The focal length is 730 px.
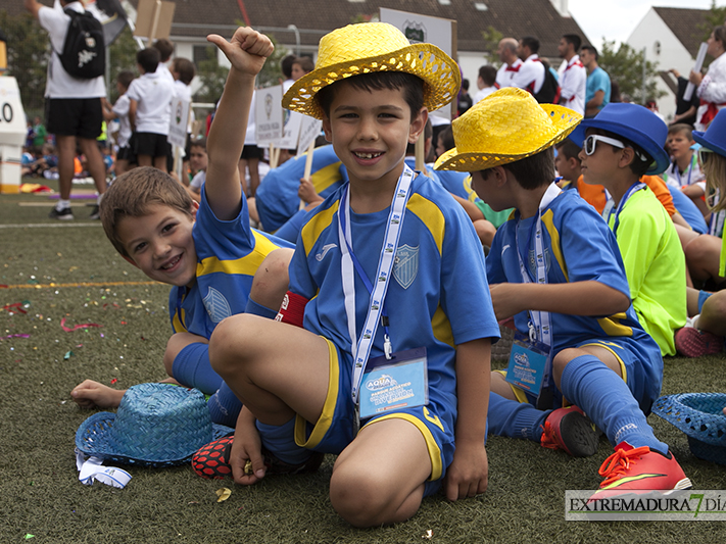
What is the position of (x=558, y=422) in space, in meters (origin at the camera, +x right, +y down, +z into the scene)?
(0.57, 0.44, 2.14)

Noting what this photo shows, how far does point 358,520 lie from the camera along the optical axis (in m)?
1.60

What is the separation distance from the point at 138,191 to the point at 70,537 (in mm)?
1106

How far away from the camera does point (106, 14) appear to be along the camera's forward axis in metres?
9.22

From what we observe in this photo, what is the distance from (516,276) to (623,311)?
0.39 metres

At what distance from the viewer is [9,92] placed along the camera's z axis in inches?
503

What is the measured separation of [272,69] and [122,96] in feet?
77.0

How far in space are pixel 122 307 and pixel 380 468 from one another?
2.98 metres

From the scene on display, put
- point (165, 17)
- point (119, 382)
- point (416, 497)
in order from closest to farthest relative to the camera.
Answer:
point (416, 497), point (119, 382), point (165, 17)

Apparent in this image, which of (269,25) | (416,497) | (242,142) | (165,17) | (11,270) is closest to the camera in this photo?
(416,497)

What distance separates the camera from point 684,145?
6.96 metres

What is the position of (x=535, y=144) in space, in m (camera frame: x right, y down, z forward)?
(0.56, -0.41, 2.35)

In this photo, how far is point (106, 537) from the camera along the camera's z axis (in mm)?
1639

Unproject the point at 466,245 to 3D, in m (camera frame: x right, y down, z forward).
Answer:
(0.26, -0.07, 1.81)

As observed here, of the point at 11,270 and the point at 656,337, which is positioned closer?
the point at 656,337

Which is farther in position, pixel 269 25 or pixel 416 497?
pixel 269 25

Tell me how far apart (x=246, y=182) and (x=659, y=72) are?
3667 cm

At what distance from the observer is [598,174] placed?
3.21 m

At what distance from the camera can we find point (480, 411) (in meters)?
1.79

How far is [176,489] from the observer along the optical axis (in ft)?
6.21

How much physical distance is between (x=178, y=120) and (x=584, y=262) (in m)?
6.72

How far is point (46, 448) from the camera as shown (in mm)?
2194

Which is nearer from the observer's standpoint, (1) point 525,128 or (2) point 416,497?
(2) point 416,497
